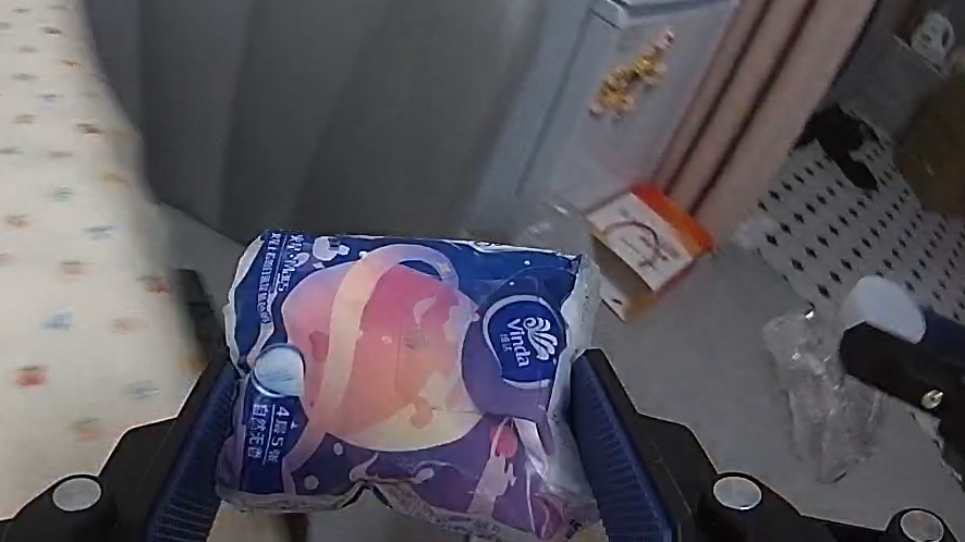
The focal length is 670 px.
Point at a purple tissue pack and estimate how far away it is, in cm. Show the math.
Position in the image: (401, 370)
Edges: (238, 379), (565, 397)
Span in pixels = sqrt((565 - 238)**2 + (397 - 379)**2) = 327 px
Physical span ~ 5.4 cm
Distance from the camera = focal length * physical span / span in pixels = 670 * 5.4 / 327 = 11.1 cm
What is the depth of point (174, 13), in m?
0.536
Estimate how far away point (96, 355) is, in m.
0.181
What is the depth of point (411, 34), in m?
0.431
